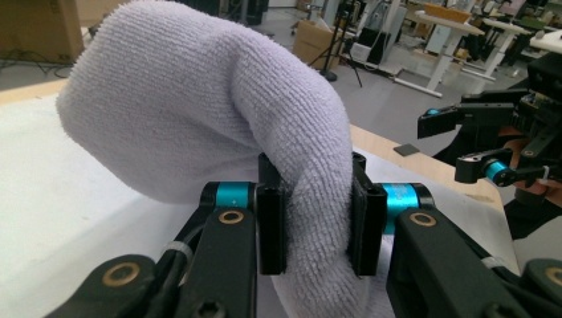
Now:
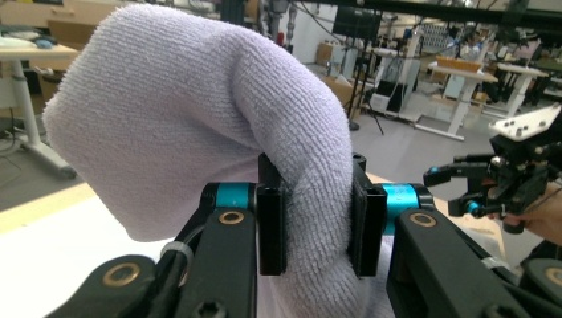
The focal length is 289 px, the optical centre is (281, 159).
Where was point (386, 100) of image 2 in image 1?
[367, 50]
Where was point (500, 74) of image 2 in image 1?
[484, 29]
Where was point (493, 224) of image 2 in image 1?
[492, 189]
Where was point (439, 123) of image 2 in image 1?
[418, 79]
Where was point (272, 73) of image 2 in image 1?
moved
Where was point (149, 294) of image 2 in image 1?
on the gripper
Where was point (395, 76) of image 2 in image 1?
[379, 23]
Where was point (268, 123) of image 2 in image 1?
moved
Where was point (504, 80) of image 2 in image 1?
[486, 37]
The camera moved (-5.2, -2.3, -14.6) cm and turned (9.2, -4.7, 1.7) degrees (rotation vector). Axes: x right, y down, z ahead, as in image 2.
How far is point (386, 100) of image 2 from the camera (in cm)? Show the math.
Match in image 1: (367, 50)
Lens distortion: small
With the camera's turn undone = (367, 50) rotated by (-9.2, 4.7, -1.7) degrees = (386, 95)
Shift in y = 95 − 100 = -5 px, too small to triangulate
Estimated depth ≈ 337.3 cm
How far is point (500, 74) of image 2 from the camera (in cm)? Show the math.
Match in image 1: (484, 29)
Lens distortion: small
With the camera's turn undone = (484, 29) rotated by (-9.2, 4.7, -1.7) degrees = (504, 69)
Shift in y = 69 − 74 = -5 px, too small to triangulate
Estimated depth ≈ 419.9 cm
